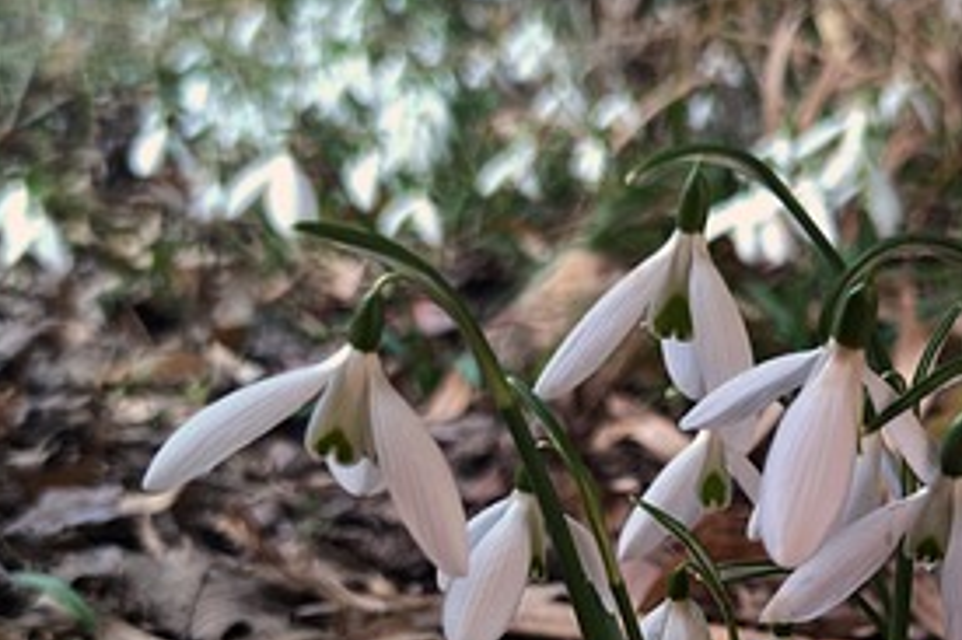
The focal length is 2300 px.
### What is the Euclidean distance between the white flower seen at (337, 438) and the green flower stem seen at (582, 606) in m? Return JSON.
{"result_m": 0.039}

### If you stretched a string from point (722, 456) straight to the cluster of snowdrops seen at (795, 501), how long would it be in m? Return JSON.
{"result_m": 0.043}

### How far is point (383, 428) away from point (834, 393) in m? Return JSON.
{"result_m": 0.057}

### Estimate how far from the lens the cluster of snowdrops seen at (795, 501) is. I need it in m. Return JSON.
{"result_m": 0.282}

